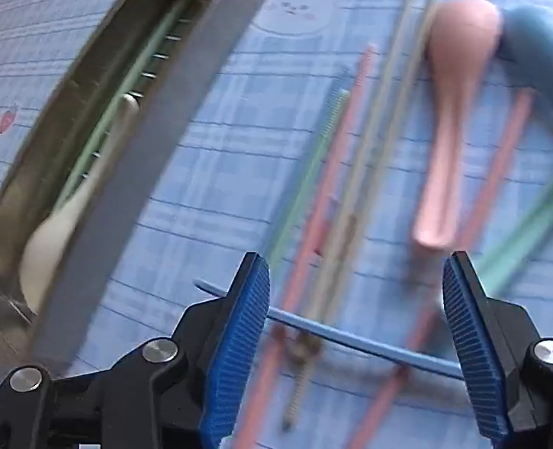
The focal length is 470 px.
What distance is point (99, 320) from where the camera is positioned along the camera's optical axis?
0.811 feet

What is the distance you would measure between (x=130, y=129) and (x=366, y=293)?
0.458 ft

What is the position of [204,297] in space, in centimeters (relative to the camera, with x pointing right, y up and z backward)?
(-3.5, -3.6, -22.5)

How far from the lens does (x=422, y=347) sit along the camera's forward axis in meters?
0.177

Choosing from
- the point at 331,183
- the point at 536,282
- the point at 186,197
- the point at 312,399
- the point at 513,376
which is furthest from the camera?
the point at 186,197

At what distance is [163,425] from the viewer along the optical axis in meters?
0.071

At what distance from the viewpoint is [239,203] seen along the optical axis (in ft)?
0.774

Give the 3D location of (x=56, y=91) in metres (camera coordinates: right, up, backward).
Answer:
(-0.145, 0.078, -0.273)

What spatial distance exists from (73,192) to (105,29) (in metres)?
0.109

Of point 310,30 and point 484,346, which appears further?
point 310,30

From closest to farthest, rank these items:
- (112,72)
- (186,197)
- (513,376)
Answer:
(513,376)
(186,197)
(112,72)

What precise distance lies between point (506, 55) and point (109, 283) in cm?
24.3

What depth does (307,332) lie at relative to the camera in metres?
0.192

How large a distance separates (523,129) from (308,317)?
0.415 feet

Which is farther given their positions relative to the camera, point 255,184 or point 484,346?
point 255,184

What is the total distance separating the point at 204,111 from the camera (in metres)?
0.268

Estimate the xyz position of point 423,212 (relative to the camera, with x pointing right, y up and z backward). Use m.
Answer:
(0.059, 0.004, -0.184)

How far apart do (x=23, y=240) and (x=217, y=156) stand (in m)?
0.152

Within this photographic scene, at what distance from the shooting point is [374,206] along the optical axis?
0.204 m

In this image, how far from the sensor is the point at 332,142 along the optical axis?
22.6 centimetres

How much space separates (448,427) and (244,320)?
0.365 ft

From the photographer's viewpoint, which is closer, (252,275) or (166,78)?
(252,275)

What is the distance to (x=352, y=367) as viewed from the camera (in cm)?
18.7
